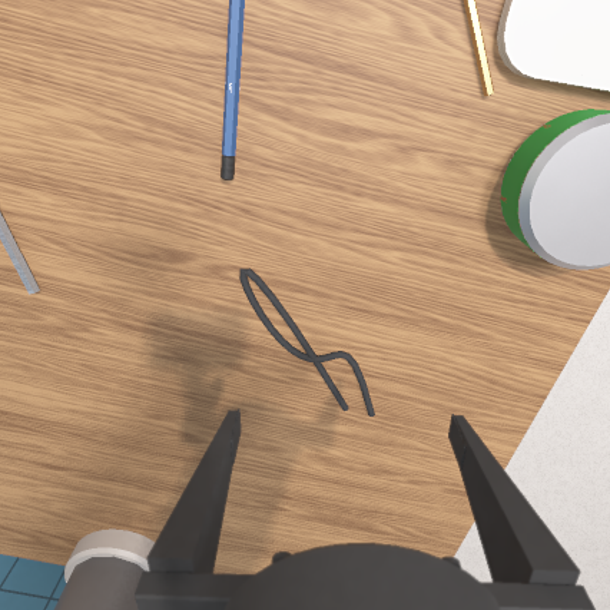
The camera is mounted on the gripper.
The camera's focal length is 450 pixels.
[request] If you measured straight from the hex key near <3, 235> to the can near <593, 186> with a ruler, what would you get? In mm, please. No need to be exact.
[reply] about 345 mm
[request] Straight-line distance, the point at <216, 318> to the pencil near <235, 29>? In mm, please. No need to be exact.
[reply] about 178 mm
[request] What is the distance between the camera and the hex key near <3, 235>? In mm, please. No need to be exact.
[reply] about 281 mm
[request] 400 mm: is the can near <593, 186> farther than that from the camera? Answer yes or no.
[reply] no
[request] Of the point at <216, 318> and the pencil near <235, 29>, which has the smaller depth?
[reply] the pencil near <235, 29>
